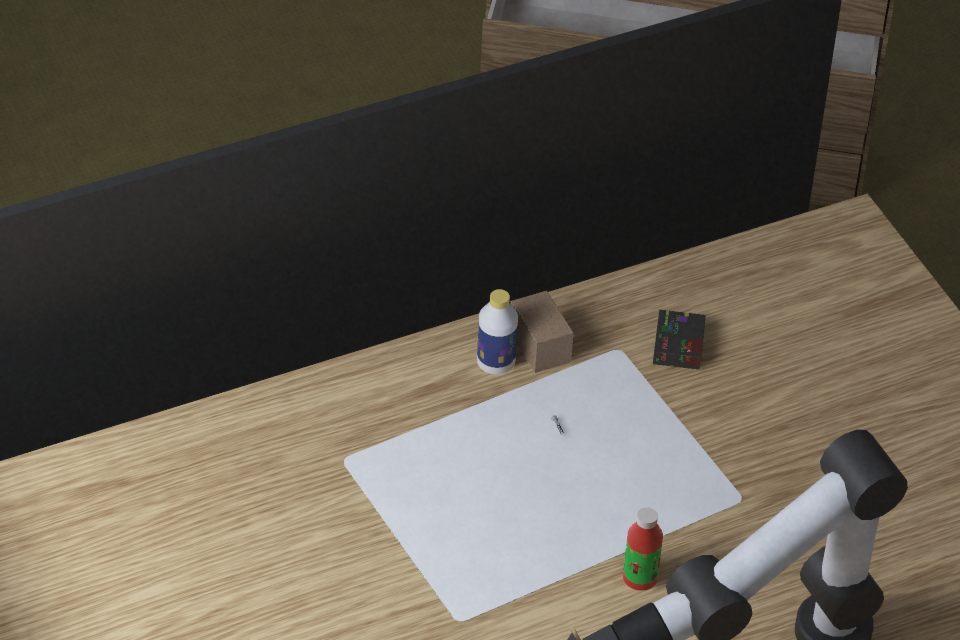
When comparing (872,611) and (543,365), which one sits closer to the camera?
(872,611)

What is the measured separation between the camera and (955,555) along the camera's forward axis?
4.578 meters

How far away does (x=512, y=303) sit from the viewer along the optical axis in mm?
4814

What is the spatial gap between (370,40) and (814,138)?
1723mm

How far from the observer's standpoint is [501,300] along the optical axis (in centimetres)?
471.3

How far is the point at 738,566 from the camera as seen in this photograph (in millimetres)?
4192

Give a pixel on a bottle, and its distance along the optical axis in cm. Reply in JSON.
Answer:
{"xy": [643, 551], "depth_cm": 444.5}

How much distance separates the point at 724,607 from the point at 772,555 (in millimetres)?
99

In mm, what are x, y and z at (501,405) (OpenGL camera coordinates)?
(33, -132, -4753)

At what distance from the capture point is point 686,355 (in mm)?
4804

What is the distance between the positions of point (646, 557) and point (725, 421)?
0.375m

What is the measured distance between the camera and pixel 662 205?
17.029ft

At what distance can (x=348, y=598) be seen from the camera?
14.694ft

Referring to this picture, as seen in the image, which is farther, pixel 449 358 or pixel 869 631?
pixel 449 358

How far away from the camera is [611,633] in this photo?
4207 millimetres

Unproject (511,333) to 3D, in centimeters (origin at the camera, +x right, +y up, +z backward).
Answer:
(4.9, -2.1, -474.6)

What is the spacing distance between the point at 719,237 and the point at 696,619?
1.269 metres
